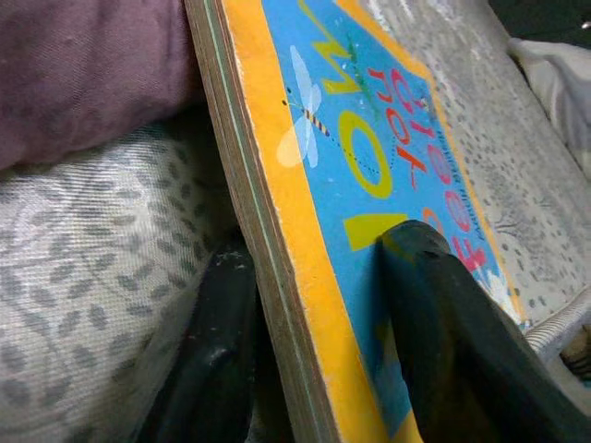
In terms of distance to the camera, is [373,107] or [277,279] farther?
[373,107]

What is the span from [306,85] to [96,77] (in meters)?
0.059

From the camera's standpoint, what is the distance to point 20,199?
0.077 metres

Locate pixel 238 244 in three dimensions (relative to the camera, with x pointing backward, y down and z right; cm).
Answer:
(-8.8, 0.5, -1.4)

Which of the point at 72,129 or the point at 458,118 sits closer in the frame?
the point at 72,129

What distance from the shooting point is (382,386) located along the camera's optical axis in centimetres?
8.2

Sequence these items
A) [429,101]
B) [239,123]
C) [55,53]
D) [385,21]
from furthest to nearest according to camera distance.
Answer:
[385,21]
[429,101]
[239,123]
[55,53]

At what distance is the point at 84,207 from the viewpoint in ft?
0.279

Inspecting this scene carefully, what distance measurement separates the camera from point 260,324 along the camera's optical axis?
85 mm

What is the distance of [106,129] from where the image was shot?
8.2 cm

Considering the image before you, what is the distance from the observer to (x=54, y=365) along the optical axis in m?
0.070

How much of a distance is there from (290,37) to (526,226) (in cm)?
23.3

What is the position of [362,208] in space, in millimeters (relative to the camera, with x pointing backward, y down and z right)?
(-109, -4, 19)

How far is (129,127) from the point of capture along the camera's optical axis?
3.45 inches

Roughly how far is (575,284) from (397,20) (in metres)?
0.245

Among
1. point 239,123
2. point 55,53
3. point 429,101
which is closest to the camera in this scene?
point 55,53

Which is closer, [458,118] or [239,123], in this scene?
[239,123]

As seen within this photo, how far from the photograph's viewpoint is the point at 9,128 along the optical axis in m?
0.064

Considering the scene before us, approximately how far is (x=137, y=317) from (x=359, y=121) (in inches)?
3.74

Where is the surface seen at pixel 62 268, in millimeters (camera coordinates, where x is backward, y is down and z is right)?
(-77, 10, -49)

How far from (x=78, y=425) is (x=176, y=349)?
26 millimetres

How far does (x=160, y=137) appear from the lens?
0.102 meters

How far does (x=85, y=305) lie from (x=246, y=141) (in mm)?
48
